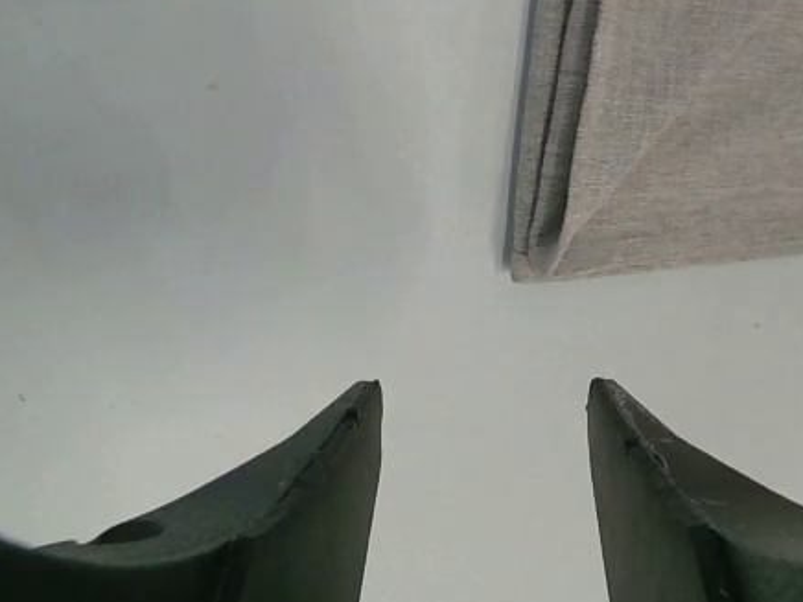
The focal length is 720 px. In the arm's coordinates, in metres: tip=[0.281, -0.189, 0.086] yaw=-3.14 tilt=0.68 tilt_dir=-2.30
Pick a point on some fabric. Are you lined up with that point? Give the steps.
Fabric: at (772, 48)
Spot straight below the gripper: (368, 282)
Offset right in the image ≈ 0.147 m
Offset up in the image ≈ 0.059 m
Image right, in the arm's axes = (cos(yaw), sin(yaw)) = (cos(-3.14), sin(-3.14)) = (-1.000, -0.002)
Image up, in the arm's axes = (-sin(yaw), cos(yaw)) = (0.002, -1.000)
Move = offset right × image right + offset up × image up = 0.147 × (-1.000, -0.002) + 0.059 × (0.002, -1.000) = (-0.147, -0.059) m
Target = tip + move = (0.281, -0.189) + (-0.147, -0.059) = (0.134, -0.248) m
Distance to move = √((-0.147)² + (-0.059)²) = 0.158 m
Lined up (within 0.02 m)? 0.158 ≥ 0.02, so no
